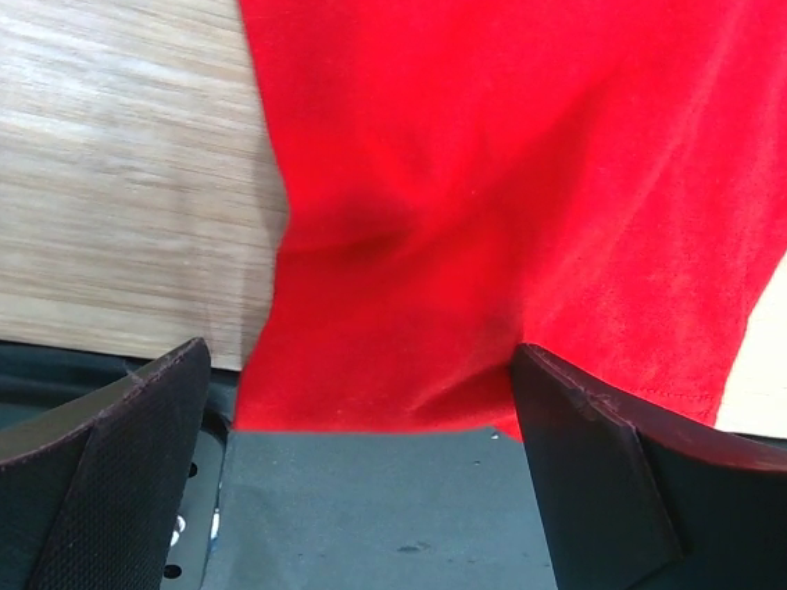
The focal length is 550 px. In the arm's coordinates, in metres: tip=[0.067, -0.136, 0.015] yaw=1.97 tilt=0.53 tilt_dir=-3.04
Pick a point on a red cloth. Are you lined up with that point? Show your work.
Red cloth: at (555, 152)
Going straight down, the gripper lands at: (363, 356)
Error right in the picture ≈ 0.051 m
Error up in the picture ≈ 0.053 m
Picture right, in the arm's axes = (cos(yaw), sin(yaw)) = (cos(1.97), sin(1.97)) = (-0.389, 0.921)
Picture up, in the arm's axes = (-sin(yaw), cos(yaw)) = (-0.921, -0.389)
Move = error right × picture right + error up × picture up = 0.051 × (-0.389, 0.921) + 0.053 × (-0.921, -0.389) = (-0.069, 0.026) m
Target = tip + move = (0.067, -0.136) + (-0.069, 0.026) = (-0.002, -0.110) m
Distance to move = √((-0.069)² + 0.026²) = 0.074 m
Lined up (within 0.02 m)? 0.074 ≥ 0.02, so no
